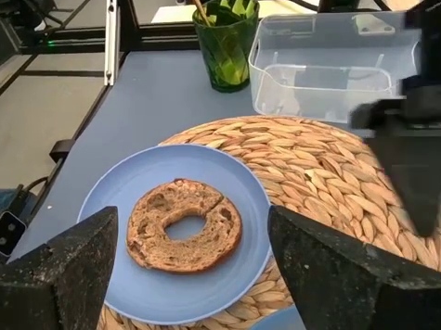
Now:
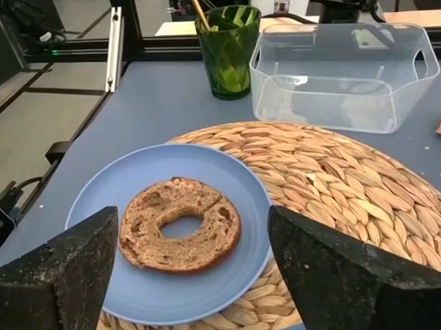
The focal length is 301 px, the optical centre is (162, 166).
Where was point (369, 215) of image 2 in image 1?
[364, 211]
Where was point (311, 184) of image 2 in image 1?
[309, 181]
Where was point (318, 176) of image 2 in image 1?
[316, 172]
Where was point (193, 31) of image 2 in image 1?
[190, 18]
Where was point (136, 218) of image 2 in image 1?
[141, 220]
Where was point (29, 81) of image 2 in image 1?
[24, 63]
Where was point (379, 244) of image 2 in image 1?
[372, 239]
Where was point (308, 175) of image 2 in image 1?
[306, 171]
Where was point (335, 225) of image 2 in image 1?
[331, 222]
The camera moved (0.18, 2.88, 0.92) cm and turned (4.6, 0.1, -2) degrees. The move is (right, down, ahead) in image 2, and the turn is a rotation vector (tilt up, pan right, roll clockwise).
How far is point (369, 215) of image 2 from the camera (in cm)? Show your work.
Match in image 1: (364, 211)
Lens distortion: small
With the camera's turn undone = (364, 211) rotated by (-4.6, -0.1, 2) degrees = (364, 243)
Disparity in y = 243 − 215 = 28 px
Pixels from centre = 243 − 166 = 77 px
Depth = (focal length × move down − pixels from centre × move ahead) ÷ disparity = (301 × 2.88 − 77 × 0.92) ÷ 28 = (866.88 − 70.84) ÷ 28 = 796.04 ÷ 28 = 28.4 cm
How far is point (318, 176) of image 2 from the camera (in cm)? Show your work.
Match in image 1: (316, 172)
Lens distortion: small
With the camera's turn undone = (316, 172) rotated by (-4.6, -0.1, 2) degrees = (315, 202)
Disparity in y = 202 − 176 = 26 px
Pixels from centre = 202 − 166 = 36 px
Depth = (focal length × move down − pixels from centre × move ahead) ÷ disparity = (301 × 2.88 − 36 × 0.92) ÷ 26 = (866.88 − 33.12) ÷ 26 = 833.76 ÷ 26 = 32.1 cm
